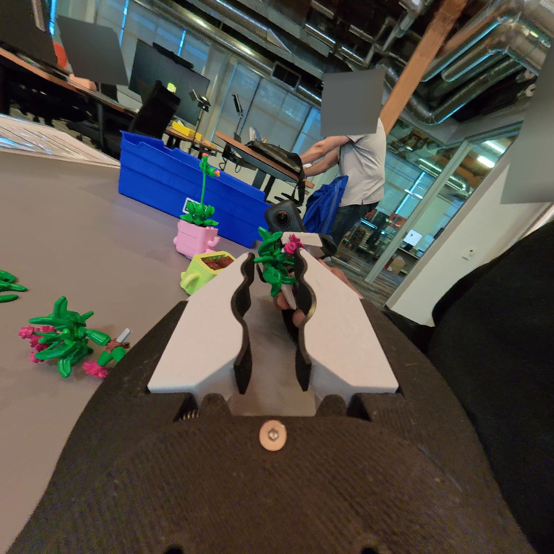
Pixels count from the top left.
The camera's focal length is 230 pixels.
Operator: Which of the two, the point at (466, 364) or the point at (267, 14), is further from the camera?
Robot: point at (267, 14)
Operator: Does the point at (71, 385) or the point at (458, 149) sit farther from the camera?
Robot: point at (458, 149)
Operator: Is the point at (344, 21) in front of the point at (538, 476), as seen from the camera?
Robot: No.
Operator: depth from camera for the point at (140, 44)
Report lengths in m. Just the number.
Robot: 4.73
